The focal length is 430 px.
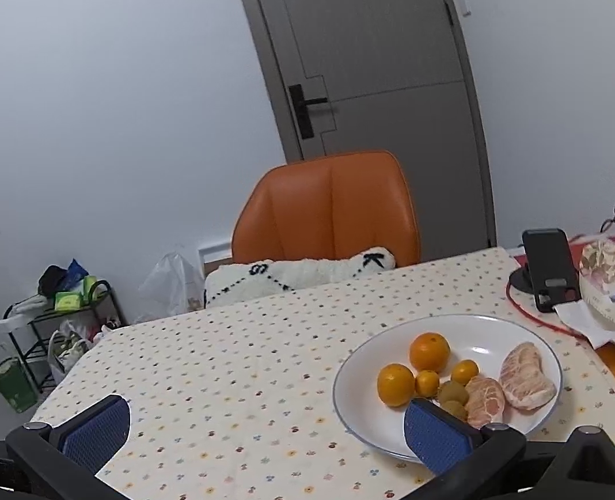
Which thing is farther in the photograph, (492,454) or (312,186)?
(312,186)

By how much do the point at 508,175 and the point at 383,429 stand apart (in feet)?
5.004

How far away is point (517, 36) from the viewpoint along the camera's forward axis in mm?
1172

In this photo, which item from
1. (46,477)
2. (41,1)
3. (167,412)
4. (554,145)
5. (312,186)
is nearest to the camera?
(46,477)

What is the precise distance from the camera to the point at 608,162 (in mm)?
901

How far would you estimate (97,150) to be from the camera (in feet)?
5.860

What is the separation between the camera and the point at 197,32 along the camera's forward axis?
1639 millimetres

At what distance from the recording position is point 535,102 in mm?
1217

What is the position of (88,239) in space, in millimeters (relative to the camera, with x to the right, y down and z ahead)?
(-1059, -69, 1914)

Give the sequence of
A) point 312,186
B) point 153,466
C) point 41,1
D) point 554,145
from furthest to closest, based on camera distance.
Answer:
point 41,1
point 554,145
point 312,186
point 153,466

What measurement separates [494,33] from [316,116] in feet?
2.665

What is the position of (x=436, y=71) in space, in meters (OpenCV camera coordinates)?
(0.560, -0.770, 1.677)

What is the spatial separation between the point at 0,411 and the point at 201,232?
154.1 centimetres

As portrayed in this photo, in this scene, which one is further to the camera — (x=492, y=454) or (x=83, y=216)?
(x=83, y=216)

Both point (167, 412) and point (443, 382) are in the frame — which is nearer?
point (443, 382)

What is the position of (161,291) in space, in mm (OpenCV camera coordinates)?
(-609, 169, 1726)

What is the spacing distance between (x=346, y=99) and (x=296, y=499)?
165.9 cm

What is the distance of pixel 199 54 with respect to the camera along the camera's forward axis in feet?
5.480

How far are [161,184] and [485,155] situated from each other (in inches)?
56.83

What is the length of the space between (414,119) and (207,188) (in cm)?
94.8

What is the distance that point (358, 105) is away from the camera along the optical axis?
5.685 ft

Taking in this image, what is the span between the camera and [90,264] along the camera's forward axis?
1951 millimetres

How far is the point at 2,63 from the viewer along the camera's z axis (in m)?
1.622
